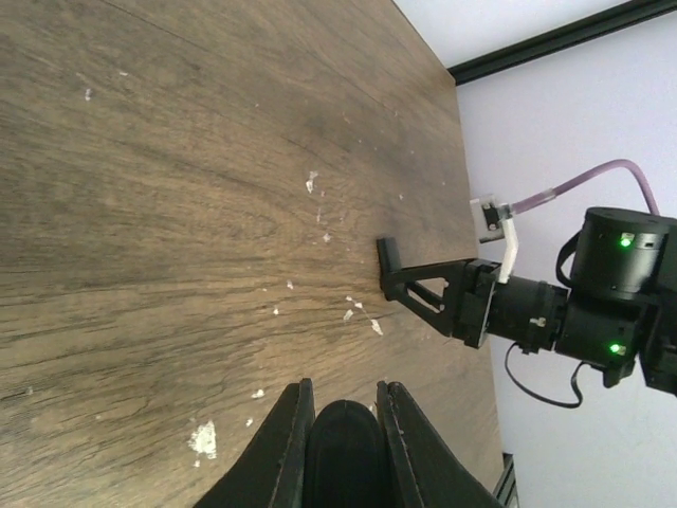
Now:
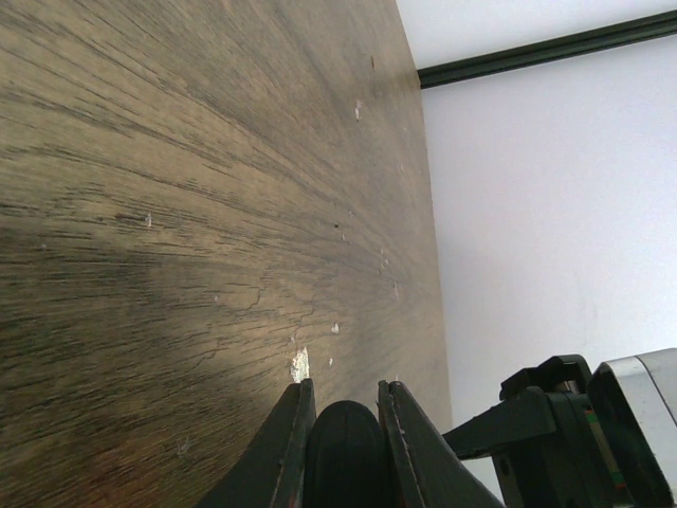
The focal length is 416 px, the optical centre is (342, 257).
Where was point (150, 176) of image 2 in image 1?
[29, 362]
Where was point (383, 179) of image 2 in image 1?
[356, 227]
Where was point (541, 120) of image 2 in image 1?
[588, 104]
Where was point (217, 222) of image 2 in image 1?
[98, 365]
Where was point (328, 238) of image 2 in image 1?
[249, 322]
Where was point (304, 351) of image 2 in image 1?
[208, 424]
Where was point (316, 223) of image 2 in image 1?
[231, 316]
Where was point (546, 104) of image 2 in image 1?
[594, 85]
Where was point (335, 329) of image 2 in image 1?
[258, 394]
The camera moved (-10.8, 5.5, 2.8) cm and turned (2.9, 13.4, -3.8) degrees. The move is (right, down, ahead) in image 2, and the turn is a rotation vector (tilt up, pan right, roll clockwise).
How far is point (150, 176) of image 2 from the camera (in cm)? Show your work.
Match in image 1: (29, 362)
Lens distortion: small
With the camera's turn undone = (29, 362) rotated by (-2.9, -13.4, 3.8) degrees = (-177, 384)
Parallax in x = -177 - 150 = -327 px
Pixels from centre = -177 - 342 = -519 px
Depth = (focal length × move right - pixels from centre × move ahead) / parallax = (416 × (-10.8) - (-519) × 2.8) / (-327) = (-4492.8 - (-1453.2)) / (-327) = -3039.6 / (-327) = 9.3 cm
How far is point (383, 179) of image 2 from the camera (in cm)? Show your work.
Match in image 1: (356, 227)
Lens distortion: small
With the camera's turn undone = (356, 227) rotated by (-2.9, -13.4, 3.8) degrees = (259, 246)
Parallax in x = 259 - 383 = -124 px
Pixels from centre = 259 - 342 = -83 px
Depth = (focal length × move right - pixels from centre × move ahead) / parallax = (416 × (-10.8) - (-83) × 2.8) / (-124) = (-4492.8 - (-232.4)) / (-124) = -4260.4 / (-124) = 34.4 cm
